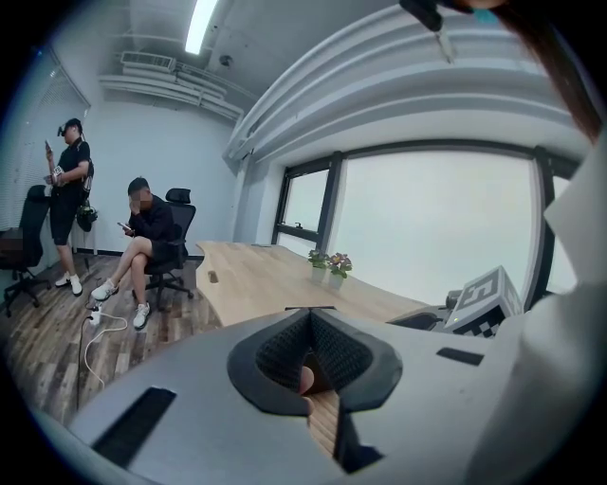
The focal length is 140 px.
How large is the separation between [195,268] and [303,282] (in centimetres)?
223.3

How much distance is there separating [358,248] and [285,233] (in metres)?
1.043

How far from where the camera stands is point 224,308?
0.327 metres

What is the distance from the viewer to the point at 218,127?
6.354 ft

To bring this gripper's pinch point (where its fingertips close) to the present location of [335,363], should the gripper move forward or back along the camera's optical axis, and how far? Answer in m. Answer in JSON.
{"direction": "back", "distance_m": 0.039}

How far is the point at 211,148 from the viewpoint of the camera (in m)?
1.990

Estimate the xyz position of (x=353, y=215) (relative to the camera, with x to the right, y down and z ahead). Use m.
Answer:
(0.425, -0.228, 1.248)

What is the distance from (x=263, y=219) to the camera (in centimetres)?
187.0

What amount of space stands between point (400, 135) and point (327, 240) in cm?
107.8

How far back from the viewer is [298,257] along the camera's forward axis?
3.533ft

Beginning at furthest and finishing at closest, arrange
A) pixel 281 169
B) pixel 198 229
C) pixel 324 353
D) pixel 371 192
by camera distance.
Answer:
pixel 198 229 → pixel 281 169 → pixel 371 192 → pixel 324 353

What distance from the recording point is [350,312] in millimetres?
422

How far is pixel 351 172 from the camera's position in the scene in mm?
1269

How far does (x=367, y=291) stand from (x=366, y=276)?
55.6 centimetres

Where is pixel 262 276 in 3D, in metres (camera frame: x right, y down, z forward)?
(-0.190, 0.154, 0.595)

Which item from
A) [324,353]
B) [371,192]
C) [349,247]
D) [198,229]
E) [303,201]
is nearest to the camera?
[324,353]

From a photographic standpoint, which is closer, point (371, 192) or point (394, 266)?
point (394, 266)

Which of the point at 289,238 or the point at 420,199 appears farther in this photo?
the point at 289,238

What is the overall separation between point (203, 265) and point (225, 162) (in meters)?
2.483

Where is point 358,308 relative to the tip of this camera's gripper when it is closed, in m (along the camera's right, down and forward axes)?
(0.174, 0.181, 0.341)

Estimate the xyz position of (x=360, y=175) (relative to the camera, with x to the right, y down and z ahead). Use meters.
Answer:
(0.499, -0.595, 1.198)

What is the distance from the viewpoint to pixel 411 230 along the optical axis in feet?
2.920

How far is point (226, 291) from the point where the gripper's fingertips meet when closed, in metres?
0.413

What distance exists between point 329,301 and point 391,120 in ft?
3.662

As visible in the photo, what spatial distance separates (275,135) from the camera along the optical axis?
4.887 ft

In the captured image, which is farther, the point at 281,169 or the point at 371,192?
the point at 281,169

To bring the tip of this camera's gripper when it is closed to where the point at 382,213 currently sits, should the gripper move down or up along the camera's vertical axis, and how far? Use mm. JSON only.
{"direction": "up", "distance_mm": 269}
